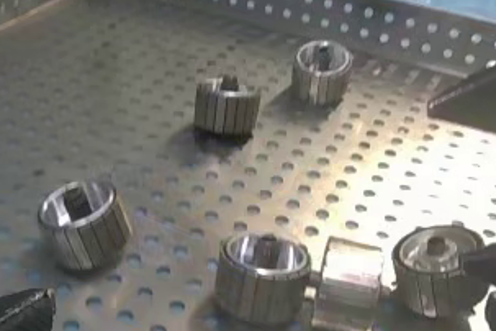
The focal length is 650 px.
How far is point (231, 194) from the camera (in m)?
0.297
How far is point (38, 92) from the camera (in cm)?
36.8
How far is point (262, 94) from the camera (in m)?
0.368
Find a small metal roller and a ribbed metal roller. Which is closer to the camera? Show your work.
Small metal roller: at (323, 63), depth ≈ 37.2 cm
Ribbed metal roller: at (432, 284), depth ≈ 23.9 cm
Comparison: 23.9 < 37.2
Closer: ribbed metal roller
